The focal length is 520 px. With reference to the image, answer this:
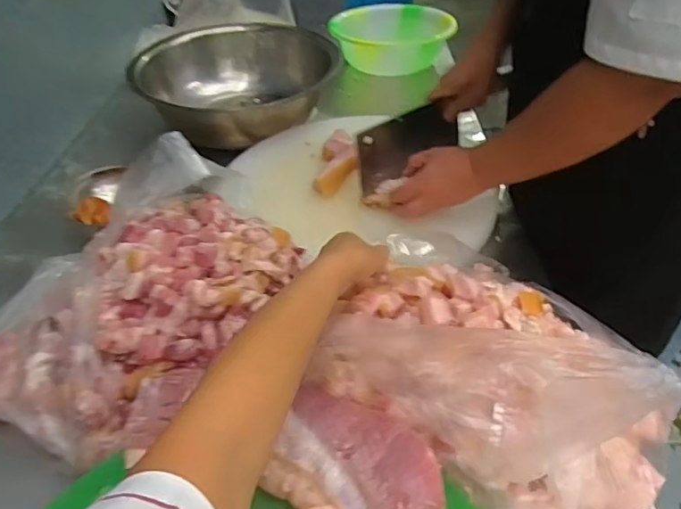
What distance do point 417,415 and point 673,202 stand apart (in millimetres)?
456

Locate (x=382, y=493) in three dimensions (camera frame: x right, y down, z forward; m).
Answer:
(0.032, 0.182, 0.392)

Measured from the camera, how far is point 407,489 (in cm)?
38.7

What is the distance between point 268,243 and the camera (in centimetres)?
58.3

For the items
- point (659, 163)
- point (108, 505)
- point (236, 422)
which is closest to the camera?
point (108, 505)

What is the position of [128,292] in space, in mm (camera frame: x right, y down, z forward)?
(-213, 39, 519)

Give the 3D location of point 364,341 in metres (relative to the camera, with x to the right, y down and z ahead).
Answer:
(0.021, 0.075, 0.443)

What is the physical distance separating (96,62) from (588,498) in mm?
1166

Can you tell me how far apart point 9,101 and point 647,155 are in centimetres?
93.9

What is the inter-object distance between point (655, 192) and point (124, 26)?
1167mm

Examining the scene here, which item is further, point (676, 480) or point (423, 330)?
point (676, 480)

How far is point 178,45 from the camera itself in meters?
1.084

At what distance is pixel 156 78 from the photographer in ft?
3.302

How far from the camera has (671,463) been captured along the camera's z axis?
1.100 metres

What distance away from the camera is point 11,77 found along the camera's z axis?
84.1 centimetres

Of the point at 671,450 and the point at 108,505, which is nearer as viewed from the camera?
the point at 108,505

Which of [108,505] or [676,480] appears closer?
[108,505]

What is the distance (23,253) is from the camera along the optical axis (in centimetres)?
79.0

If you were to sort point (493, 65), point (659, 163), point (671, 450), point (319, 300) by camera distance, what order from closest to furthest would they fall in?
1. point (319, 300)
2. point (659, 163)
3. point (493, 65)
4. point (671, 450)

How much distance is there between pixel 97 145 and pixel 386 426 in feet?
3.048

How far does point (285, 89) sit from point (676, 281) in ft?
2.687

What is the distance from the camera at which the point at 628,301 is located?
706 millimetres

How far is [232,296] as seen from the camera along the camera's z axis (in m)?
0.519
